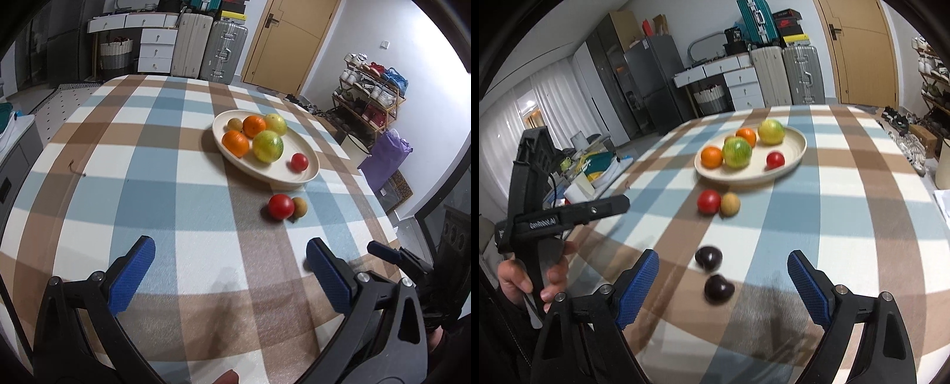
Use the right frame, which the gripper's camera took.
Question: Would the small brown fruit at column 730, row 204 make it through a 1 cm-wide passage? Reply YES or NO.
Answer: NO

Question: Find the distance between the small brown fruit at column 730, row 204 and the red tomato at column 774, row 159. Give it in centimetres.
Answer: 9.6 cm

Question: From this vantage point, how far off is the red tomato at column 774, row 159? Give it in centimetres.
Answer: 24.5 cm

